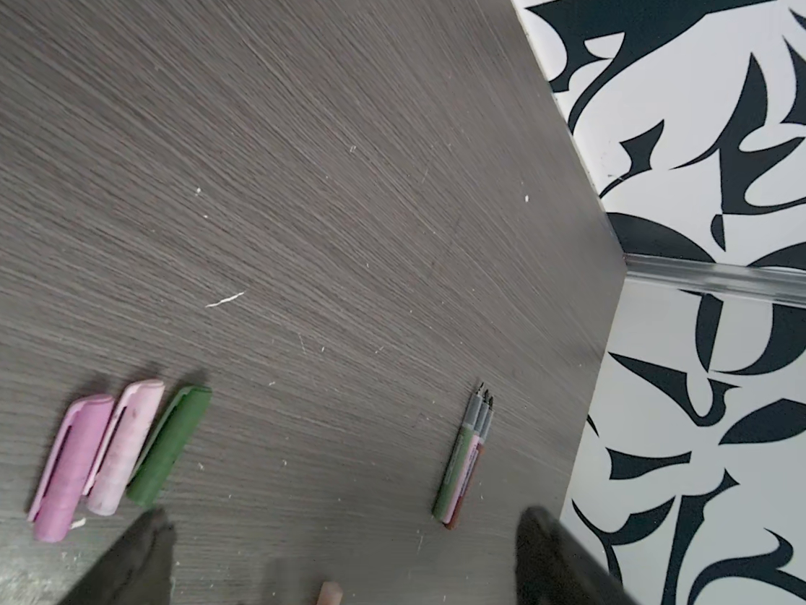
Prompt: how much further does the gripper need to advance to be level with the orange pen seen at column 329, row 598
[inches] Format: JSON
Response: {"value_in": 6}

